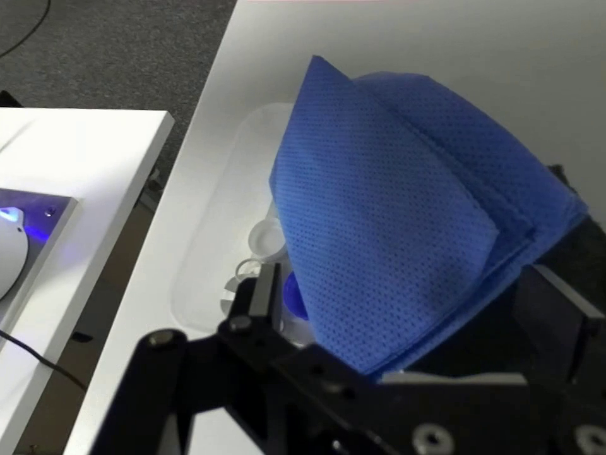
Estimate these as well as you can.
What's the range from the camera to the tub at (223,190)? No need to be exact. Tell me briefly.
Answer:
Around 37cm.
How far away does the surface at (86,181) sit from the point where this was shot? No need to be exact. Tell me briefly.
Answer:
About 69cm.
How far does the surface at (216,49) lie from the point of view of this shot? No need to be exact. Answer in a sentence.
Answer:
The surface at (216,49) sits about 202cm away.
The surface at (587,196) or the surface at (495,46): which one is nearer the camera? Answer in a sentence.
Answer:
It looks like the surface at (587,196) is nearer.
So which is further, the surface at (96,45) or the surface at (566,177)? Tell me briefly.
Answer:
Farther: the surface at (96,45)
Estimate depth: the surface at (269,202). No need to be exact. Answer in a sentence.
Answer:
Its depth is about 35cm.
